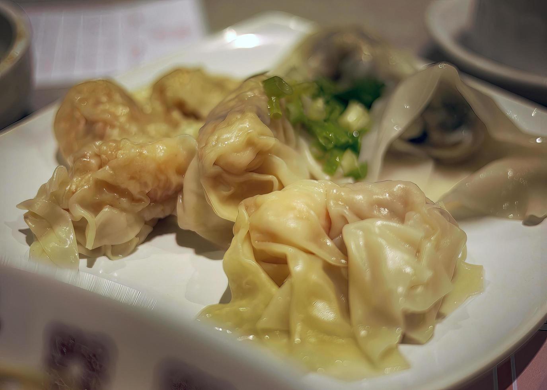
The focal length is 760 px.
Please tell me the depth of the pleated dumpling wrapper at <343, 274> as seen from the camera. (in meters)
Looks like 0.161 m.

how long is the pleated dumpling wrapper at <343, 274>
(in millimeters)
60 mm.

